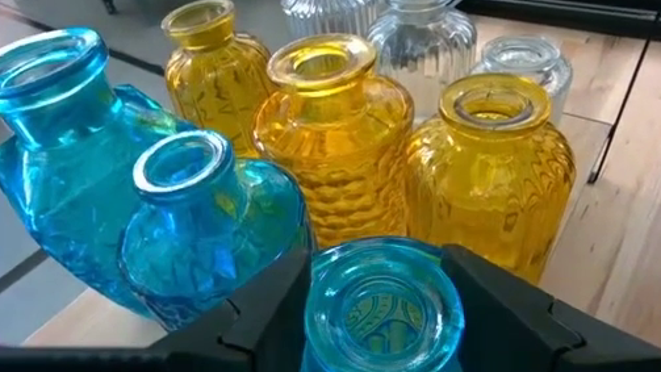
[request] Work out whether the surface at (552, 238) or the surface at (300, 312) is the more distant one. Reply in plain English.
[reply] The surface at (552, 238) is further.
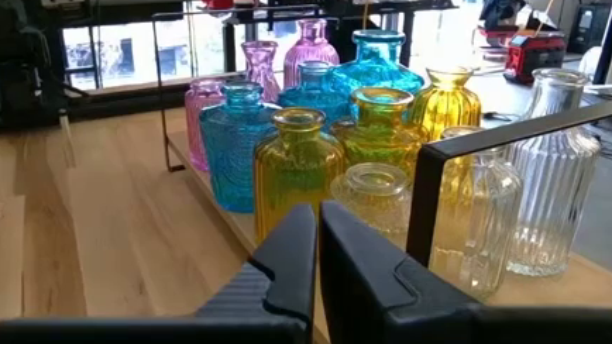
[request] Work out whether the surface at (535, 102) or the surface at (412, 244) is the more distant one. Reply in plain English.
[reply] The surface at (535, 102) is further.
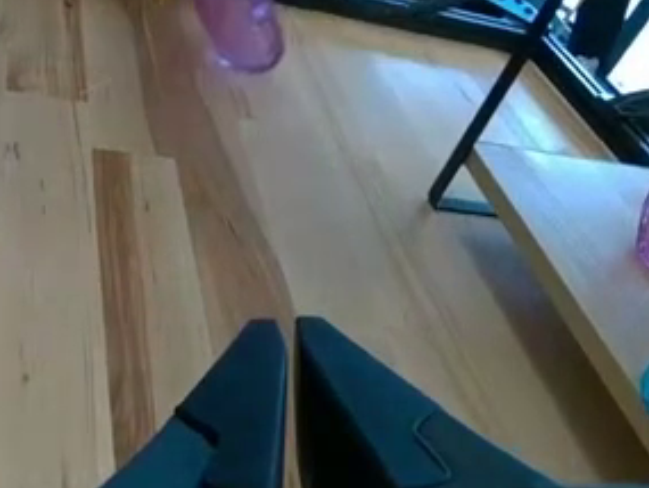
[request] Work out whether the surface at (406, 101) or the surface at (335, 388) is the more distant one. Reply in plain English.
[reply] The surface at (406, 101) is further.
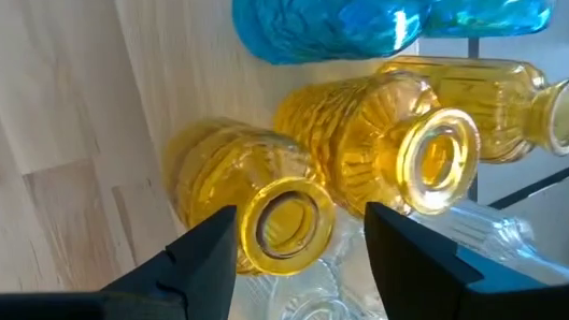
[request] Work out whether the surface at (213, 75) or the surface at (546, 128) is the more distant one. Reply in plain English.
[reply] The surface at (213, 75) is further.
